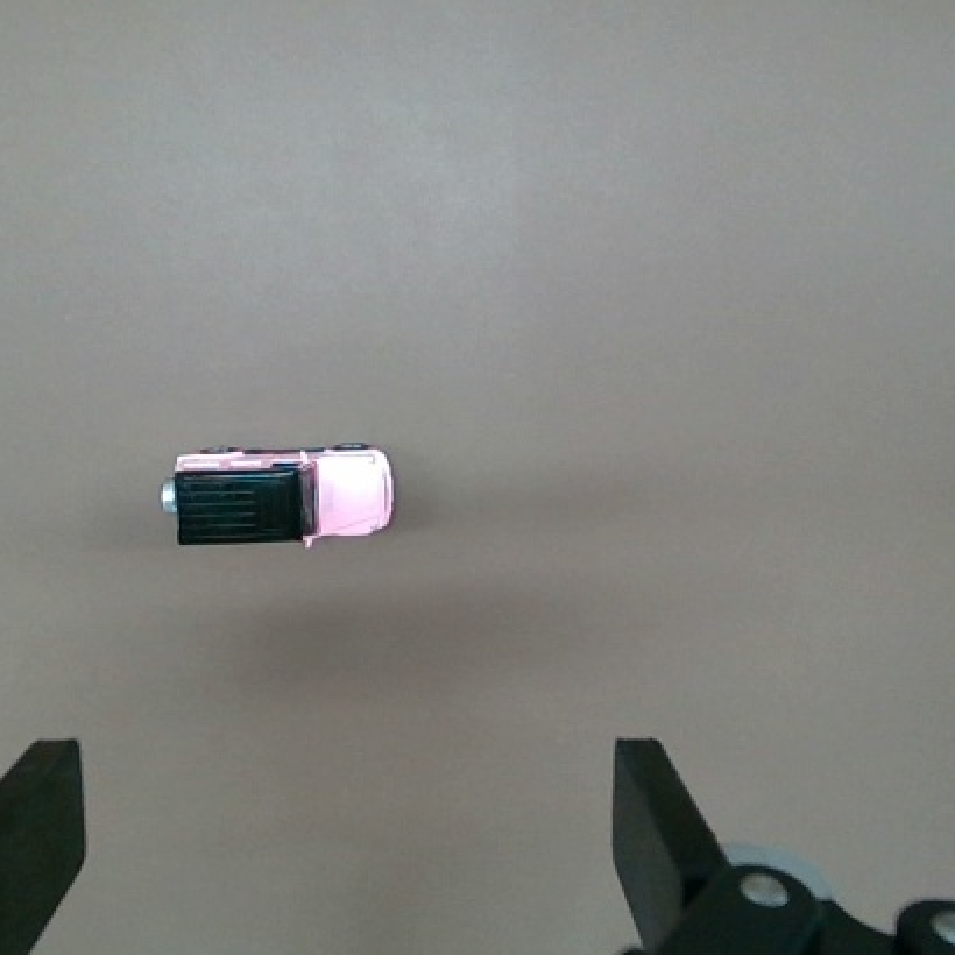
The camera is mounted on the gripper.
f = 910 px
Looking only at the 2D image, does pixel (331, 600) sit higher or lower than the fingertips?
higher
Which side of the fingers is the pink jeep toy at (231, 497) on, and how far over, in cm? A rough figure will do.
left by 9 centimetres
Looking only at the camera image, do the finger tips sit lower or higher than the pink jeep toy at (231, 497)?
lower
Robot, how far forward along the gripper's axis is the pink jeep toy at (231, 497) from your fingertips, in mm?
337 millimetres
